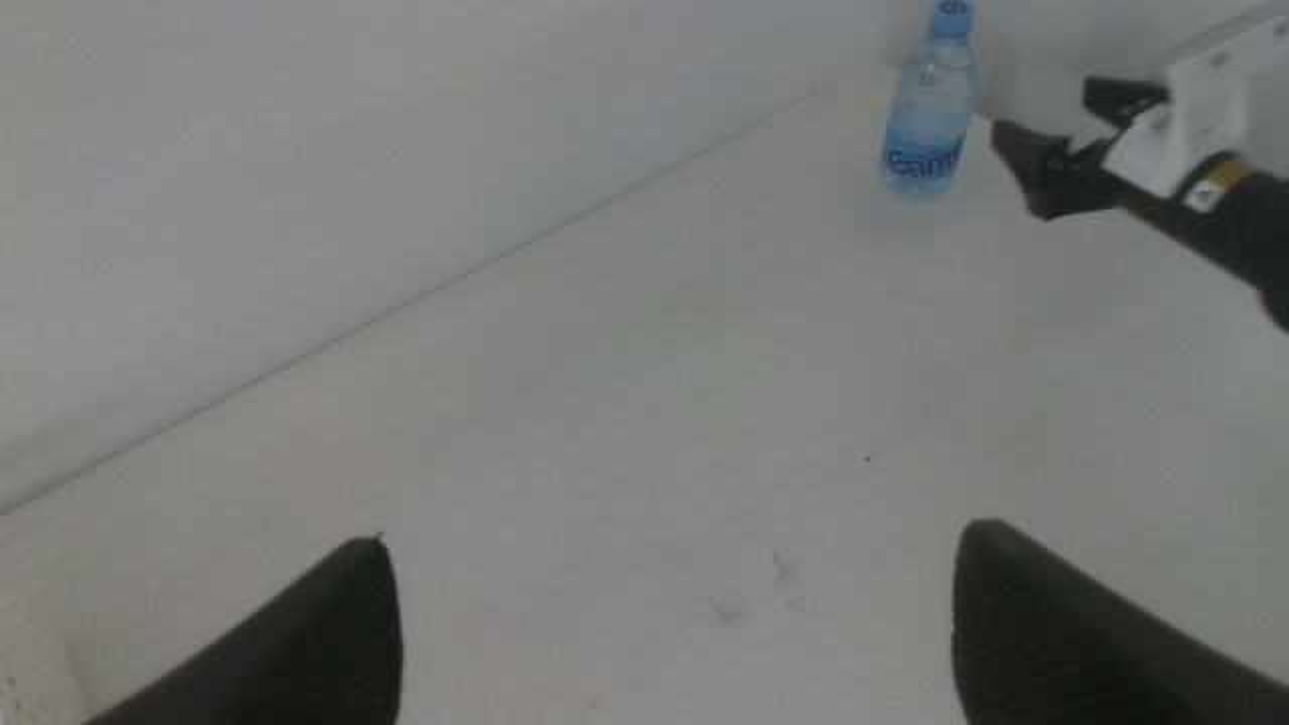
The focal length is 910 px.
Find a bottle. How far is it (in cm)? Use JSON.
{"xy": [931, 121], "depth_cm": 73.0}
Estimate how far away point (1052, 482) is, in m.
0.609
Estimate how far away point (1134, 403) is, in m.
0.645
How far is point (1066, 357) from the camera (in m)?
0.674
